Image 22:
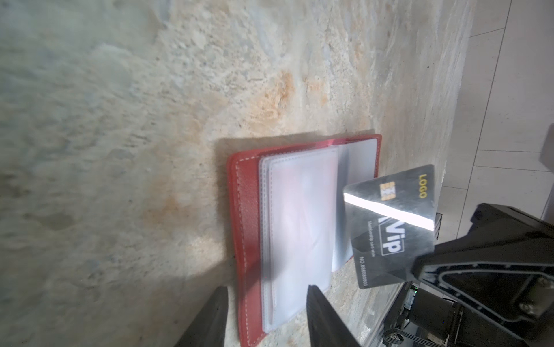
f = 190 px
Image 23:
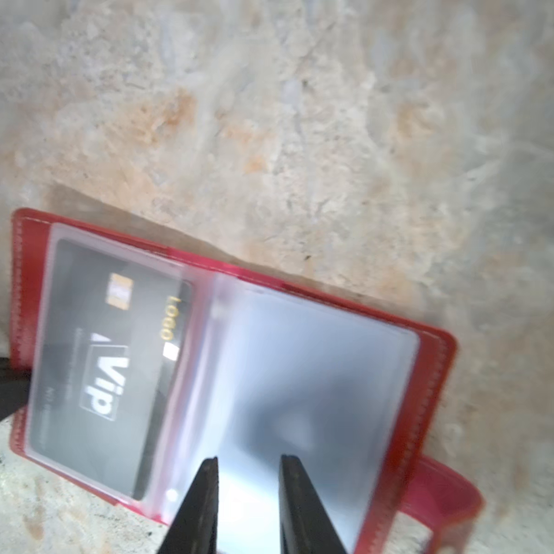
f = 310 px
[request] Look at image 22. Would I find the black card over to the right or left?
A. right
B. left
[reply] A
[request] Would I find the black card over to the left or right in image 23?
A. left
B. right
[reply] A
